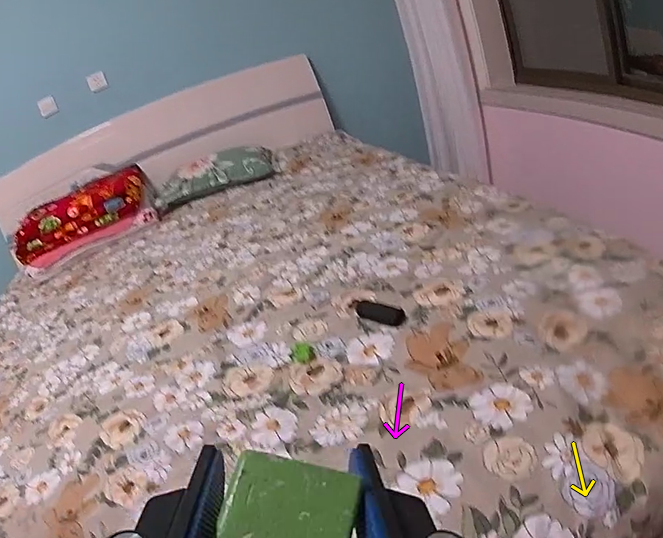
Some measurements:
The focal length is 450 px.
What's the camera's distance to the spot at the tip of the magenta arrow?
Roughly 21 inches

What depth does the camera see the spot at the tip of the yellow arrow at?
Roughly 15 inches

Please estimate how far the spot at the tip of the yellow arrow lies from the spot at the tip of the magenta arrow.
Roughly 10 inches

